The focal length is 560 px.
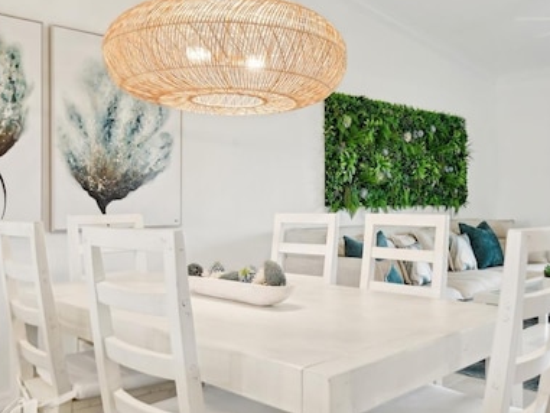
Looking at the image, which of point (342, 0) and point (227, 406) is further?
point (342, 0)

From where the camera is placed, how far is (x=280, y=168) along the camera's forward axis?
14.2 ft

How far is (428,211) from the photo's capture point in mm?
5863

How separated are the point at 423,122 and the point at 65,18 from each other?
379 cm

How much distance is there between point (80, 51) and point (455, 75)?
453 centimetres

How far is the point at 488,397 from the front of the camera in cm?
124

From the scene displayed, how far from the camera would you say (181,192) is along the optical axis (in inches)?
144

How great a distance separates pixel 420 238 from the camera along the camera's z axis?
193 inches

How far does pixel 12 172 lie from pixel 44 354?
147cm

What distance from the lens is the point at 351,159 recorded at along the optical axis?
16.1 ft

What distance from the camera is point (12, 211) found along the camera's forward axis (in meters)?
2.92

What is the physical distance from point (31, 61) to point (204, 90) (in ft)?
4.65

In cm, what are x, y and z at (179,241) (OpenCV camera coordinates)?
(-20, 7, 117)

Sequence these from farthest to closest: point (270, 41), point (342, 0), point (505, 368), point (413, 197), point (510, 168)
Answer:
point (510, 168), point (413, 197), point (342, 0), point (270, 41), point (505, 368)

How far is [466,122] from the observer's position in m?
6.52

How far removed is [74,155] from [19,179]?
330mm

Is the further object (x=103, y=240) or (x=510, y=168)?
(x=510, y=168)

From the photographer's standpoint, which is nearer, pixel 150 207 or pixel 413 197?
pixel 150 207

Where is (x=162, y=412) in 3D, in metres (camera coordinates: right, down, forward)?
(-0.26, 0.47, 1.30)

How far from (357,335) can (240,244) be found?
2.57 meters

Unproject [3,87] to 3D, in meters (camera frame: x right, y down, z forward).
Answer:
(-1.40, -0.62, 2.88)

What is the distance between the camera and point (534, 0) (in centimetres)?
471

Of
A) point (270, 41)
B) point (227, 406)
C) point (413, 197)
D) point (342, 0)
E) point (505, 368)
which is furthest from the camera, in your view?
point (413, 197)
